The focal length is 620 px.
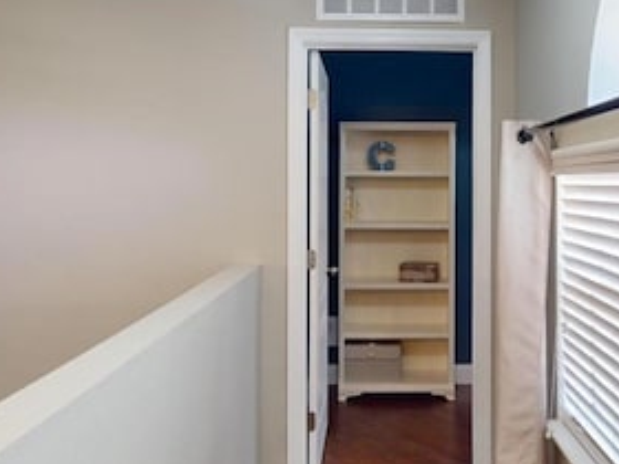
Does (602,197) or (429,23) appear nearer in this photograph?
(602,197)

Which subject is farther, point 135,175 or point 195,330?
point 135,175

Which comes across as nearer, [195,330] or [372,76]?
[195,330]

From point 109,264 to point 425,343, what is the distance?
7.53 feet

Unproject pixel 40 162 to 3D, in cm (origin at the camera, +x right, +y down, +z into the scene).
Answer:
(-116, -30, 260)

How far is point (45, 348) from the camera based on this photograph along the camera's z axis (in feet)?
8.68

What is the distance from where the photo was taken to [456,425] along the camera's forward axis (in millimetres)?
3678

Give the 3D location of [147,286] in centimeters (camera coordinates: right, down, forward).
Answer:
(-70, 22, 266)

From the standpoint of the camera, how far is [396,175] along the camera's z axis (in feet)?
12.9

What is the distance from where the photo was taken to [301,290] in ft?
8.86

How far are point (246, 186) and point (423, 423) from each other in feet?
6.17

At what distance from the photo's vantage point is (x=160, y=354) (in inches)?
55.2

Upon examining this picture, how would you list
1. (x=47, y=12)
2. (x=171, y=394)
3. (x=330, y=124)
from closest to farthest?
(x=171, y=394) < (x=47, y=12) < (x=330, y=124)

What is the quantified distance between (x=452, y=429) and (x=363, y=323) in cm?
86

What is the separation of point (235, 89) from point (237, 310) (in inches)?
38.0

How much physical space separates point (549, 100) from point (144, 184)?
1.62m

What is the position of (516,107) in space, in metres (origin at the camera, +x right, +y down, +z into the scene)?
(0.86, -0.53, 2.63)

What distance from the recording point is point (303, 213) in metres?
2.68

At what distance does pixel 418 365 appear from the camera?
419 cm

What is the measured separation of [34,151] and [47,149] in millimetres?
59

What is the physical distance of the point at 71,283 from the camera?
263 cm

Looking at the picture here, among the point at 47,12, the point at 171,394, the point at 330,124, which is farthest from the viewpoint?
the point at 330,124

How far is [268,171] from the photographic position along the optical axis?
2654mm
